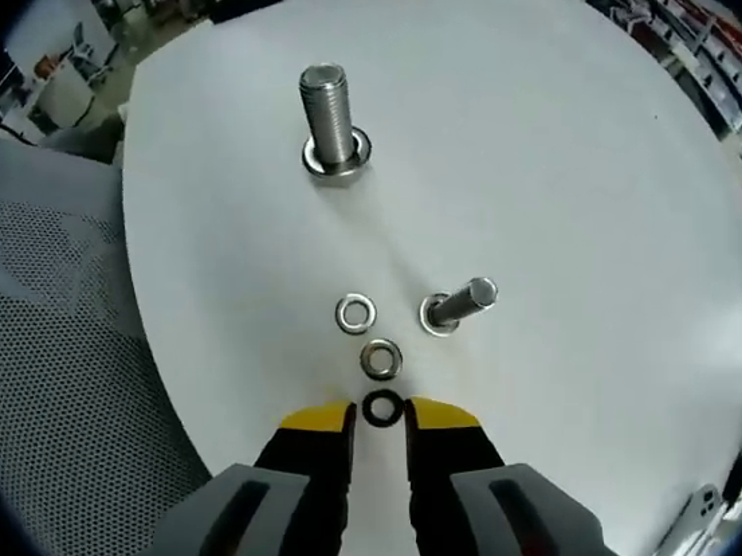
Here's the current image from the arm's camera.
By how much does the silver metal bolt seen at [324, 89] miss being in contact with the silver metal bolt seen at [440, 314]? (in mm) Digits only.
77
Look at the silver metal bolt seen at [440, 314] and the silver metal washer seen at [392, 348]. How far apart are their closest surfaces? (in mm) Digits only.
15
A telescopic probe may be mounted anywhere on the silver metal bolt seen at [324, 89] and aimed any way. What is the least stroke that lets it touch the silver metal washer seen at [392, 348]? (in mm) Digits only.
86
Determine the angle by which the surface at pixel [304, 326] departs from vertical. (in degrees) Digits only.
90
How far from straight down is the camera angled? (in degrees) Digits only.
14
